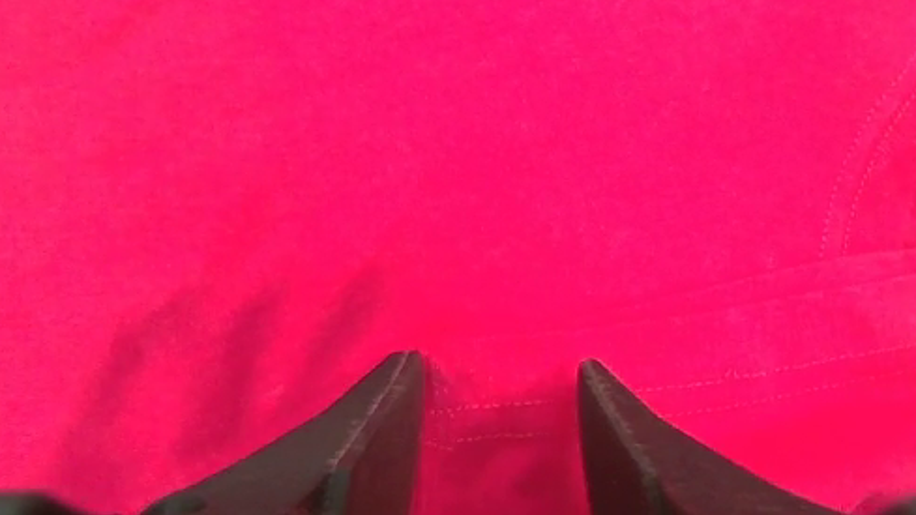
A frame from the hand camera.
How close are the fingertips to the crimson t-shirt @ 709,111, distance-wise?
0.078 m
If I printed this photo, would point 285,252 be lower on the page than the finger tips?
no
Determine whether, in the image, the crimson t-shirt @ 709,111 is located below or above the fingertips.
above
